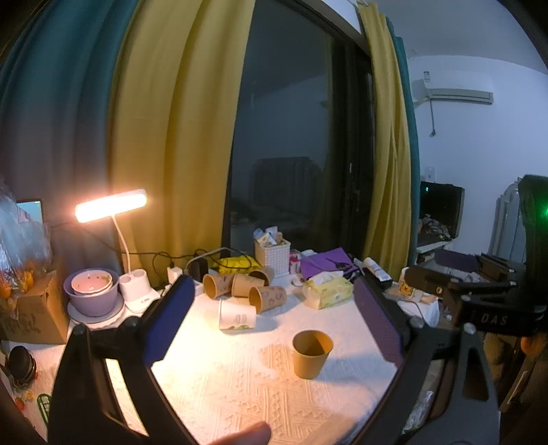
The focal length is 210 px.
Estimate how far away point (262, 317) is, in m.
0.487
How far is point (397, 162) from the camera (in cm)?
105.7
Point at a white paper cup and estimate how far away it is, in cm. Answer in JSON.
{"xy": [235, 317], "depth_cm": 41.2}
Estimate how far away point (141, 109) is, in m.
0.382
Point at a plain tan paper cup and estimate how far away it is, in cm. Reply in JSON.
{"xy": [312, 346], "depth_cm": 33.6}
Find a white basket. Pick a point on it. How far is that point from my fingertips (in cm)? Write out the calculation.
Where the fingertips would meet: pixel (271, 276), depth ≈ 13.1 cm
White basket: pixel (274, 257), depth ≈ 68.3 cm
Forward = object depth - fingertip depth = 68.3 - 13.1 = 55.2 cm
Right of the fingertips ≈ 0.9 cm
Down from the fingertips ≈ 8.2 cm
Straight-line distance = √(forward² + right² + down²) = √(55.2² + 0.9² + 8.2²) = 55.8 cm
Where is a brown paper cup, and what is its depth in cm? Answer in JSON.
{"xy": [265, 299], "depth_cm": 48.4}
